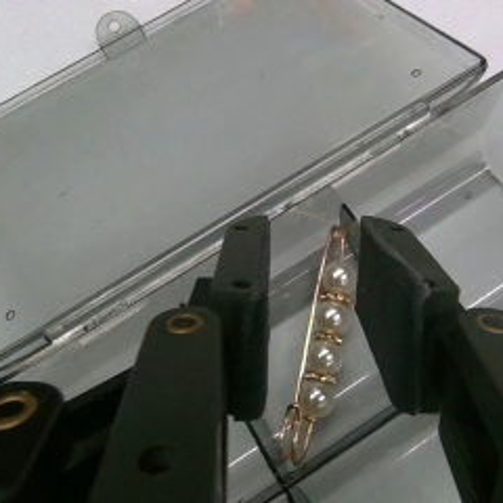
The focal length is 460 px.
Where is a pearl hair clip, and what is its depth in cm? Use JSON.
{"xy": [311, 403], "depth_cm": 14.4}
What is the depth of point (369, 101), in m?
0.162
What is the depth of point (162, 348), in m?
0.069
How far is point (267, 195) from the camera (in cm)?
12.7
